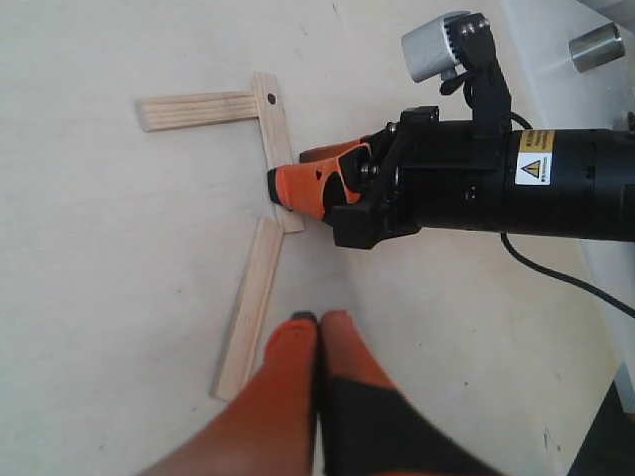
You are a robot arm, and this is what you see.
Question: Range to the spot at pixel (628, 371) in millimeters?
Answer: ~731 millimeters

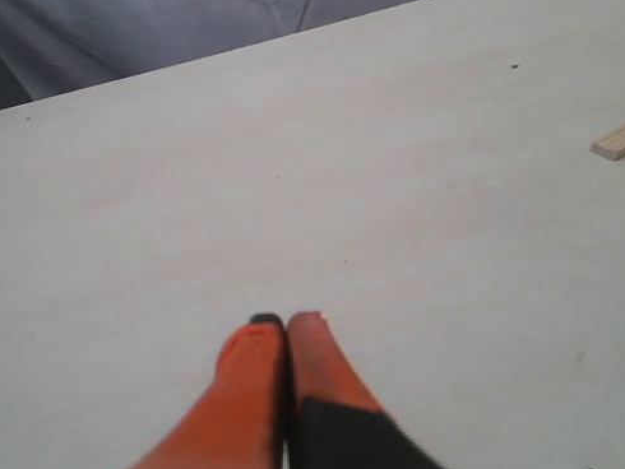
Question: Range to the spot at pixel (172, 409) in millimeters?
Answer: ~316 millimeters

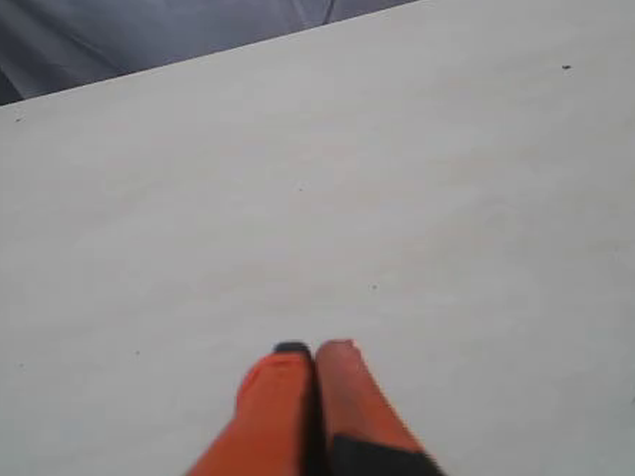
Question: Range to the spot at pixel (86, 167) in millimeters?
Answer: ~537 millimeters

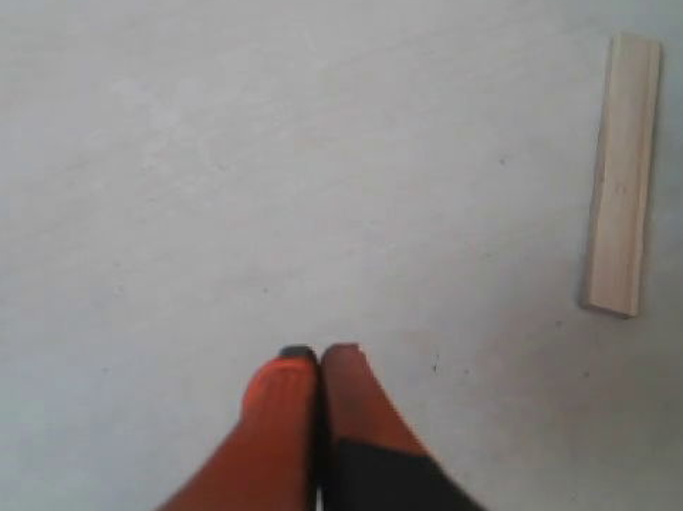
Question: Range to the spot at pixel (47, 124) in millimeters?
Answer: ~222 millimeters

